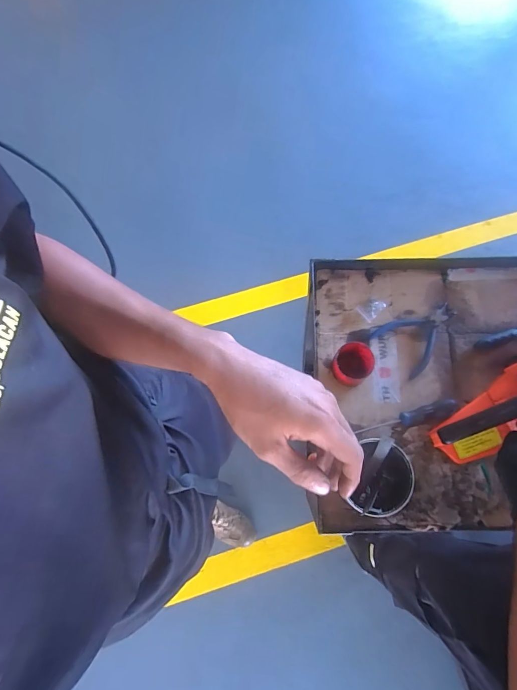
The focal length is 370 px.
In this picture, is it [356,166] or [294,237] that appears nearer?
[356,166]

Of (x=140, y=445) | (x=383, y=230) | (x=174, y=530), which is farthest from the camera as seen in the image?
(x=383, y=230)

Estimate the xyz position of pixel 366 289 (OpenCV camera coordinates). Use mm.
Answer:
(208, -103, 694)

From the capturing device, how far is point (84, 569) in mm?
256

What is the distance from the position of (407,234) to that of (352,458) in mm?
1724

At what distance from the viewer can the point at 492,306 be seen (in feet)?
2.179

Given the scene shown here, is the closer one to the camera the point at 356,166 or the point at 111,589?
the point at 111,589

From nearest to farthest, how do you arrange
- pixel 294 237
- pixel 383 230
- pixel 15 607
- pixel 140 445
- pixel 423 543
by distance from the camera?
pixel 15 607
pixel 140 445
pixel 423 543
pixel 383 230
pixel 294 237

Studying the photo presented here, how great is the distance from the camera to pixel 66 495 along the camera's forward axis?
0.253 meters

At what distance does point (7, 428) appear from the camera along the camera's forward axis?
0.220 meters

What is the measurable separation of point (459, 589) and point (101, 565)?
70.2 cm

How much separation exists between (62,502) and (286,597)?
1.301 m

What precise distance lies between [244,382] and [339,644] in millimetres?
1257

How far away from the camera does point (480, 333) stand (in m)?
0.653

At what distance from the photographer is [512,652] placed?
1.181ft

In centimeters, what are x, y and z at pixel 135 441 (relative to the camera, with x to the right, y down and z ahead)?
(-11.5, 9.2, 36.1)

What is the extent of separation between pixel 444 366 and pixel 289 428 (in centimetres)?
46.8

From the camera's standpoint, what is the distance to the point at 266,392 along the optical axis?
29.8 centimetres

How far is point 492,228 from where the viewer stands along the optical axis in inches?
66.45

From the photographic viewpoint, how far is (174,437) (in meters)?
0.457

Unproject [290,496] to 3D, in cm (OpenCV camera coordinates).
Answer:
(12.7, 58.7, 140.9)

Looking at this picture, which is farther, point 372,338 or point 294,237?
point 294,237

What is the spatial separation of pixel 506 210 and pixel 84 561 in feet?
6.939
